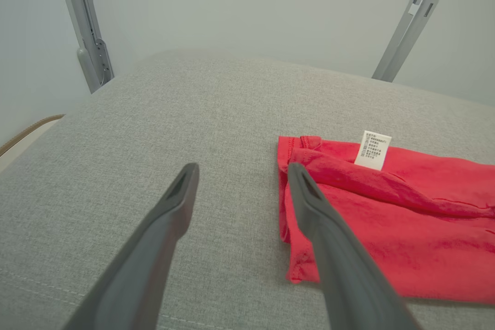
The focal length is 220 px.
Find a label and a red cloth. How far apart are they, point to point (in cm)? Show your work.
Label: pixel (376, 141), depth ~ 19.6 cm
Red cloth: pixel (432, 211), depth ~ 19.9 cm
Offset in the image plane ~ 8.5 cm
Depth offset = 19.9 - 19.6 = 0.3 cm
Straight-line distance = sqrt(offset in the image plane**2 + depth offset**2) = sqrt(8.5**2 + 0.3**2) = 8.5 cm
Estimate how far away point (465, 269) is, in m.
0.164
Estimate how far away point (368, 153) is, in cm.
19.8
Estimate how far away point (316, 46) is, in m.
0.706
